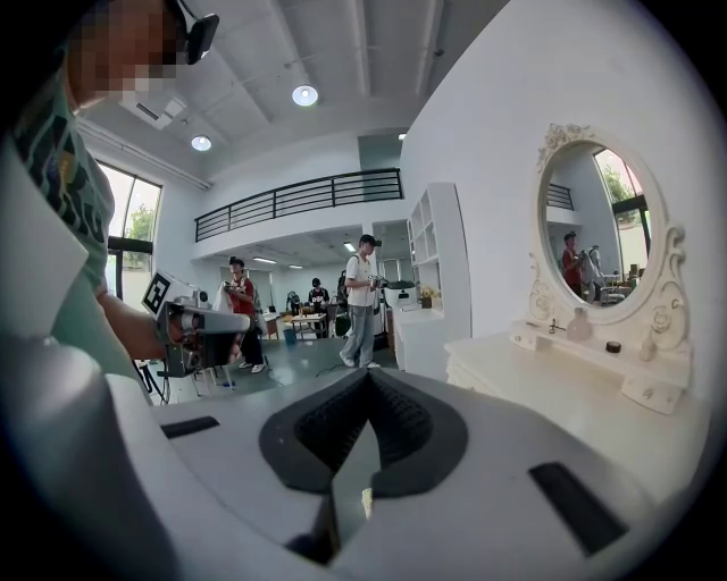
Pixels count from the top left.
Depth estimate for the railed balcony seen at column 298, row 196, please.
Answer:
~3.85 meters
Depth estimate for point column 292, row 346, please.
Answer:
~3.21 meters
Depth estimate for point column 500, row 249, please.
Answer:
~0.88 meters
